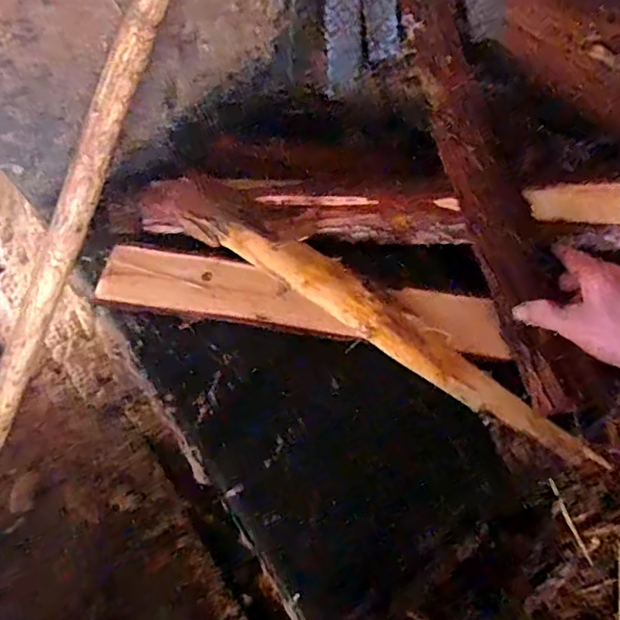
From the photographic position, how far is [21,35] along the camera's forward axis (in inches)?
18.88

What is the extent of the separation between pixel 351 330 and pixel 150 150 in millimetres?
320

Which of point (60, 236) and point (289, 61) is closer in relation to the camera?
point (60, 236)

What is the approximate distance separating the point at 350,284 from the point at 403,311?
0.192 feet

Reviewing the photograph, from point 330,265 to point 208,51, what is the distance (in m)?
0.275

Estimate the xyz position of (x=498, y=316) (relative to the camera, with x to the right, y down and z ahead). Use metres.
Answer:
(0.183, 0.007, 0.534)

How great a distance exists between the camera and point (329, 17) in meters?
0.647

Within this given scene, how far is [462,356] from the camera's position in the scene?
524 millimetres

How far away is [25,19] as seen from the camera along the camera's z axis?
1.549 ft

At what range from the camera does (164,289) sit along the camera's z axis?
593 mm

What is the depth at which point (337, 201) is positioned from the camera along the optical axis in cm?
59.4

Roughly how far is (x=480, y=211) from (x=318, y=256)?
175mm

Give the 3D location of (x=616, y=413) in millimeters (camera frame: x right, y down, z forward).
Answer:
(265, 89, 478)

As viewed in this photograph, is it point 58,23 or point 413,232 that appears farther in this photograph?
point 413,232

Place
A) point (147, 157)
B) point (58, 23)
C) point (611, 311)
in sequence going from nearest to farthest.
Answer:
point (611, 311), point (58, 23), point (147, 157)

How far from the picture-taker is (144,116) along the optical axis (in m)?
0.619

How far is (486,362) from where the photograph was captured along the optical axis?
520 millimetres

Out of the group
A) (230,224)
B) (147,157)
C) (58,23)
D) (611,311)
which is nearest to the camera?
(611,311)

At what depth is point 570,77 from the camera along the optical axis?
0.618 meters

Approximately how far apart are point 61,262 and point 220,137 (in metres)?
0.240

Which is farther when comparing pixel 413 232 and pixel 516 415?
pixel 413 232

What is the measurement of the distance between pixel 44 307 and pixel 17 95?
235 mm

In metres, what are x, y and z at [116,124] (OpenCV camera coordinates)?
(-0.188, -0.181, 0.545)
